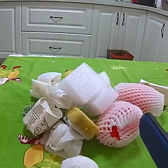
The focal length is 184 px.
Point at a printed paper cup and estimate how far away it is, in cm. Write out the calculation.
Location: (41, 116)
Endpoints: (31, 107), (51, 127)
Apparent size = √((51 - 31)² + (127 - 107)²) = 28 px
Physical size ≈ 5.0 cm
Distance = focal length × physical size / apparent size = 184 × 5.0 / 28 = 32.9 cm
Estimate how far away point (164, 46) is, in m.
1.392
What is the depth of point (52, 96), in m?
0.339
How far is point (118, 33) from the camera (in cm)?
187.7
